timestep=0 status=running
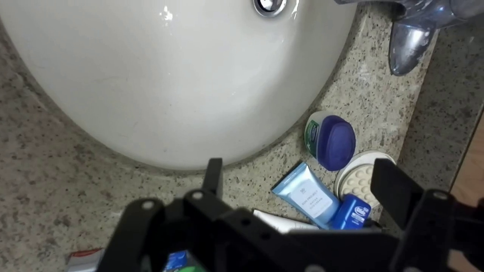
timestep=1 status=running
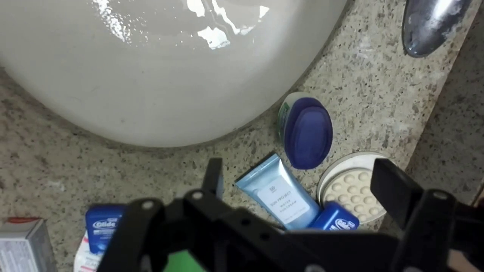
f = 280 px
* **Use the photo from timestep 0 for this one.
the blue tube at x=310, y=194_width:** 0.05 m
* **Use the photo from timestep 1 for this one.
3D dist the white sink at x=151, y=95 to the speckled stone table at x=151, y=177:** 0.08 m
